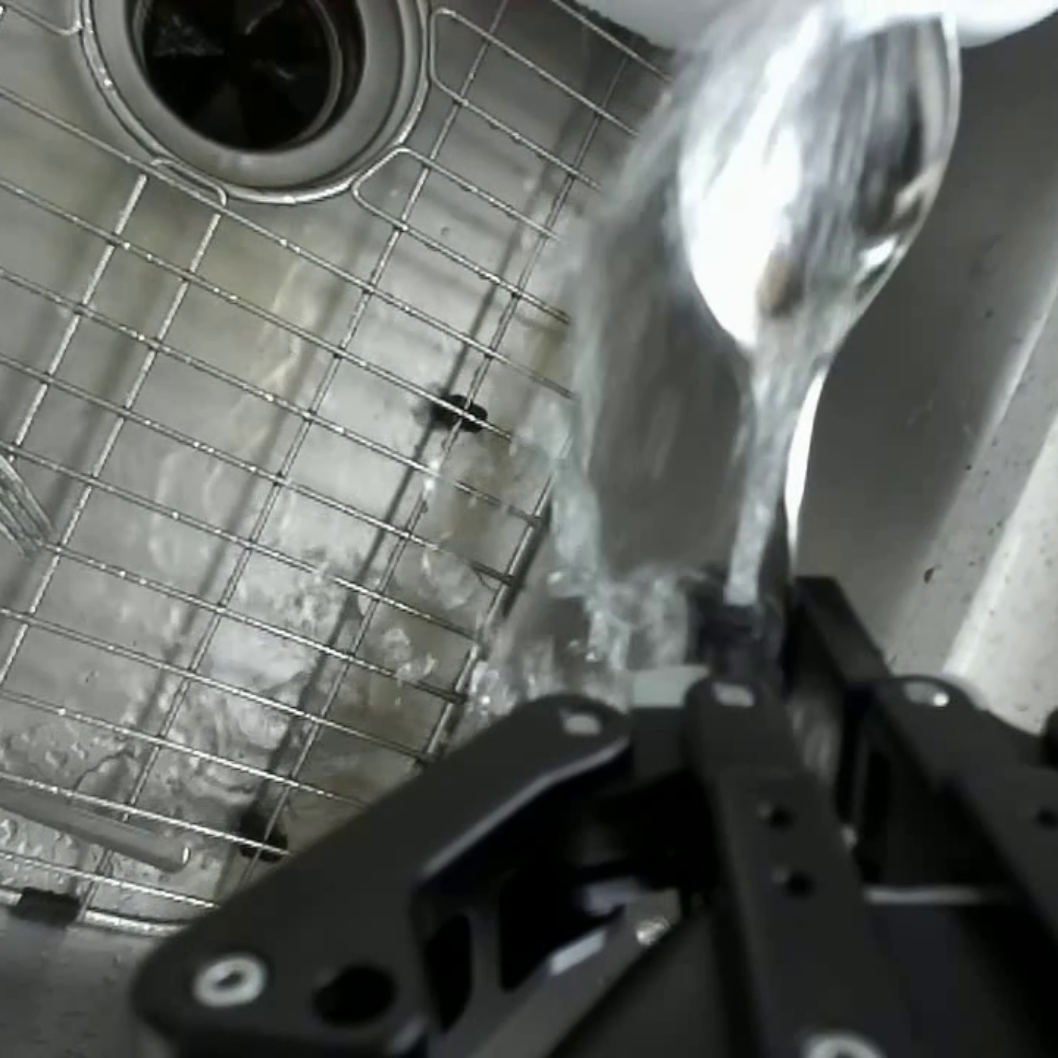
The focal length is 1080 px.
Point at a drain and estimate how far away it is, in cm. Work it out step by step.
Position in the image: (260, 90)
Edge pixels: (105, 100), (419, 100)
Size in the image = 419 - 105 = 314 px
True size ~ 11.5 cm
Depth = focal length * true size / size in the image = 1080 * 11.5 / 314 = 39.6 cm
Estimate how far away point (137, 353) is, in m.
0.399
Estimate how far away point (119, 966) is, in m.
0.405
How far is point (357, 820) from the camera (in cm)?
10.3
